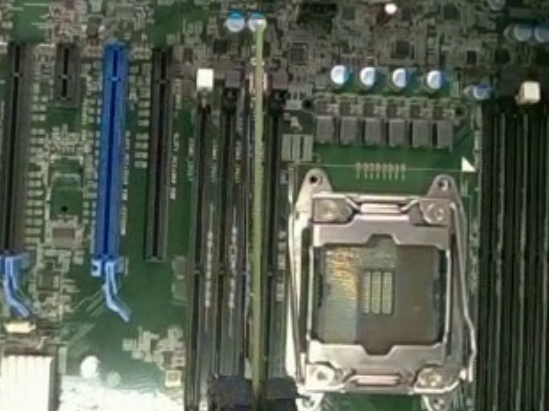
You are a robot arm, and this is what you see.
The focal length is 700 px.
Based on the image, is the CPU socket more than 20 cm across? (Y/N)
N.
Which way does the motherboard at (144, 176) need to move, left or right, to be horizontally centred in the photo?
Right.
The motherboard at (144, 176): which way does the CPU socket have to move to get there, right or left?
Left.
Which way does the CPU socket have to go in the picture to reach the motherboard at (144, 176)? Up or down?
Up.
